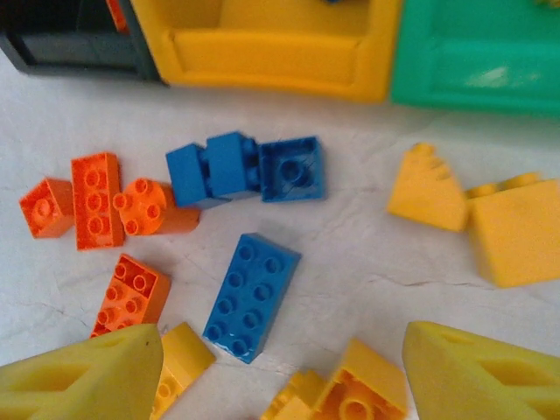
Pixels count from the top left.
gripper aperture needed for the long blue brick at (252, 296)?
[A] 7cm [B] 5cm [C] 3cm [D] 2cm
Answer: C
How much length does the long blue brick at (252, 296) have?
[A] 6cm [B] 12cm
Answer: A
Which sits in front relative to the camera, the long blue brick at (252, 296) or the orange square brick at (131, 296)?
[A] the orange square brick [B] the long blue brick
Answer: B
